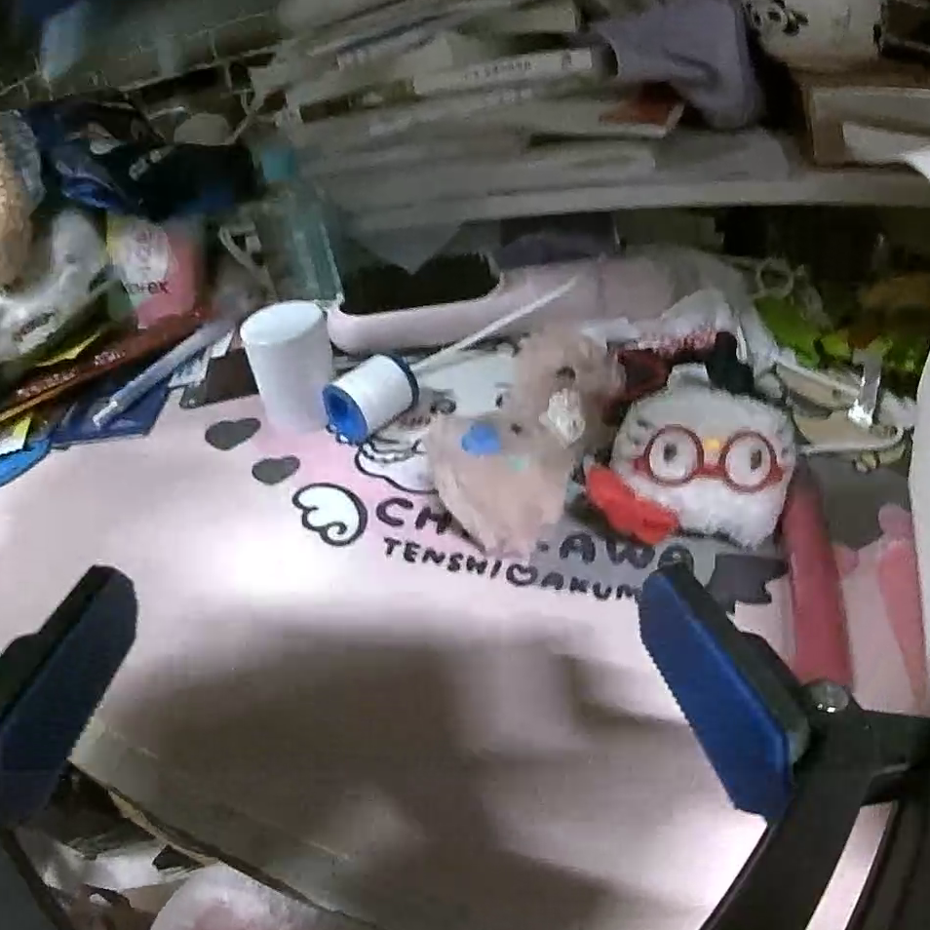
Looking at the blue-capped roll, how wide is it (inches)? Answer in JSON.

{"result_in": 1.2}

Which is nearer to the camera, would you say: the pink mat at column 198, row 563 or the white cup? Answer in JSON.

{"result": "pink mat"}

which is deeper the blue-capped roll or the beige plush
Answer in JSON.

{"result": "blue-capped roll"}

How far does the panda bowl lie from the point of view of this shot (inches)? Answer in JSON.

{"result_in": 8.5}

